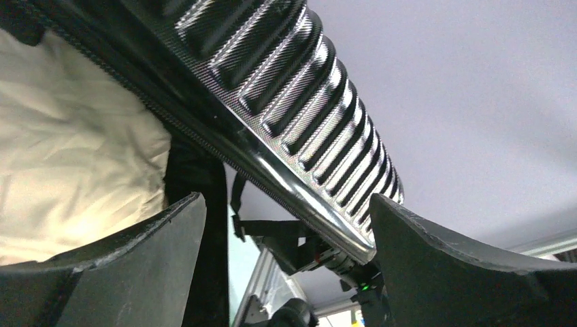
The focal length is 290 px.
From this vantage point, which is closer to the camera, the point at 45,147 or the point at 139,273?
the point at 139,273

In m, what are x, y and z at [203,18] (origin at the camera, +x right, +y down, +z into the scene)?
(-0.041, -0.069, 0.138)

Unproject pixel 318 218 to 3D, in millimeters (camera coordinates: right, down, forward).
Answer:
(23, 44, 240)

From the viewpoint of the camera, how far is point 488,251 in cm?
7.6

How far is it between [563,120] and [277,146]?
0.795m

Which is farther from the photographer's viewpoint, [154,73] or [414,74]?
[414,74]

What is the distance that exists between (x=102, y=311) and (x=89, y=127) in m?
0.312

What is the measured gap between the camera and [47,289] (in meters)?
0.052

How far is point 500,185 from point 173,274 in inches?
33.07

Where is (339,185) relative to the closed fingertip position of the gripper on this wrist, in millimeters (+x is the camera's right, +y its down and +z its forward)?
(41, -1, 83)

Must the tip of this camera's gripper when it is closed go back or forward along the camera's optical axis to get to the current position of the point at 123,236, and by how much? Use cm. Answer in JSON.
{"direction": "back", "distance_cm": 6.0}

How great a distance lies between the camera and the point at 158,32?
0.429 ft

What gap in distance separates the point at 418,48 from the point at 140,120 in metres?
0.578

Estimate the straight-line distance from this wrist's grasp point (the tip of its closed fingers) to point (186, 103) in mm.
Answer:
72

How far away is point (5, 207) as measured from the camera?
23.3 centimetres

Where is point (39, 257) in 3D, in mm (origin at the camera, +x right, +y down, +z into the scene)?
(-211, 79, 243)

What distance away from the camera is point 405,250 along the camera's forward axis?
0.101 meters

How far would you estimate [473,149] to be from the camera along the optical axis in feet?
2.304

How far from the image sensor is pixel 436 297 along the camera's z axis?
80 mm

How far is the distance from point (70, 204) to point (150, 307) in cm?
24.6

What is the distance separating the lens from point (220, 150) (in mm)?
177

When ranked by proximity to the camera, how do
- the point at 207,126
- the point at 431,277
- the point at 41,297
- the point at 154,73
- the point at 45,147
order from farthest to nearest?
the point at 45,147, the point at 207,126, the point at 154,73, the point at 431,277, the point at 41,297

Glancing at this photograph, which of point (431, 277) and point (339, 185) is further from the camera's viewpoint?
point (339, 185)

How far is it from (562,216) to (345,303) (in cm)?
61.4

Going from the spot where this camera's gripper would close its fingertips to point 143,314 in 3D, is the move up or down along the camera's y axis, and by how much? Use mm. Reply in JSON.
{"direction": "down", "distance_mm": 26}

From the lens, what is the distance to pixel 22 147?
255mm

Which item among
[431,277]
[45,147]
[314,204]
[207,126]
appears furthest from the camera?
[45,147]
